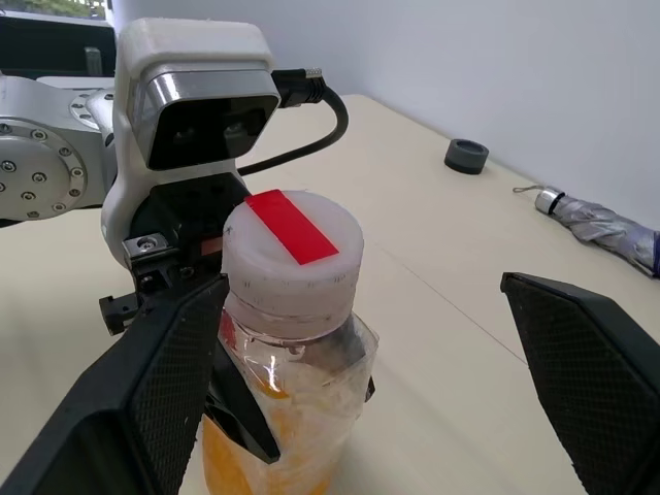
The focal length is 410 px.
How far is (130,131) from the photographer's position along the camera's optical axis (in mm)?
142

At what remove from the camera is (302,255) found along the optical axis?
0.375 feet

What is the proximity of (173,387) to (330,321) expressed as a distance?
0.061 metres

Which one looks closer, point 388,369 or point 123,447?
point 123,447

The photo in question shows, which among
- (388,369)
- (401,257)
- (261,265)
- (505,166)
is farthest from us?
(505,166)

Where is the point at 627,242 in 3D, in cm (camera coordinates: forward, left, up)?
(49.9, -37.6, 0.6)

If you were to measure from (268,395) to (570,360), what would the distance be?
9.0 cm

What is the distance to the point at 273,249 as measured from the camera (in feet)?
0.376

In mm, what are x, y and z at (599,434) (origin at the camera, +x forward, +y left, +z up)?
(68, -46, -32)

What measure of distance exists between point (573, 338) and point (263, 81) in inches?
4.56

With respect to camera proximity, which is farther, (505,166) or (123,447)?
(505,166)

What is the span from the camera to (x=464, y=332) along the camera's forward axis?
350 millimetres

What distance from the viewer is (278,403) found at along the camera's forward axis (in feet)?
0.436

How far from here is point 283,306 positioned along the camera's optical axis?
0.113 metres

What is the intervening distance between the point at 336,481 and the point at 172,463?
7.48 inches

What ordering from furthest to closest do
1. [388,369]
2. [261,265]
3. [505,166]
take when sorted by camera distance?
1. [505,166]
2. [388,369]
3. [261,265]

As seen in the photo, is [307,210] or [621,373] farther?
[307,210]

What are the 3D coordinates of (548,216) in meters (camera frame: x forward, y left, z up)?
(0.578, -0.320, 0.046)

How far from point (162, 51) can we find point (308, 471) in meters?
0.161

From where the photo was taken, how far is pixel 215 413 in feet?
0.442

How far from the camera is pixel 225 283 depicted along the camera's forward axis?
4.04 inches

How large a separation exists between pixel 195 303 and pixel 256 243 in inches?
1.48

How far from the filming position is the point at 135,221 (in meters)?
0.171
